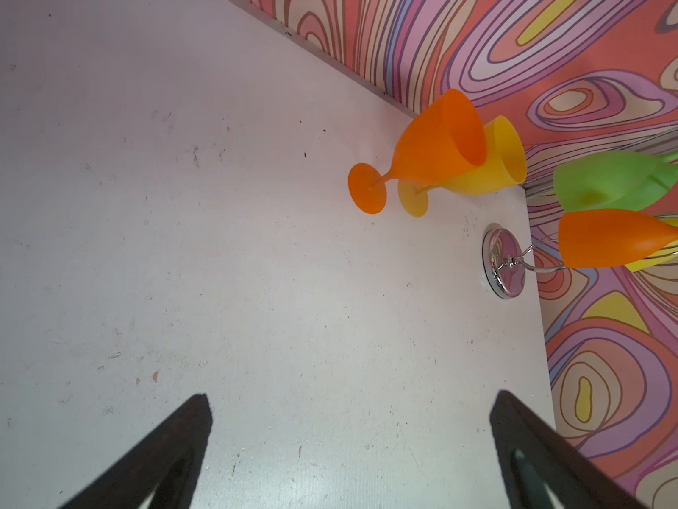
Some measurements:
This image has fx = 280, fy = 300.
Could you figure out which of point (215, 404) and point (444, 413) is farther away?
point (444, 413)
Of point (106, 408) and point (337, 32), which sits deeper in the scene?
point (337, 32)
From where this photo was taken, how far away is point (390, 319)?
41.8 centimetres
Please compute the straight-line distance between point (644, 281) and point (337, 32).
78.7 centimetres
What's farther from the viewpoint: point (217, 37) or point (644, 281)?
point (644, 281)
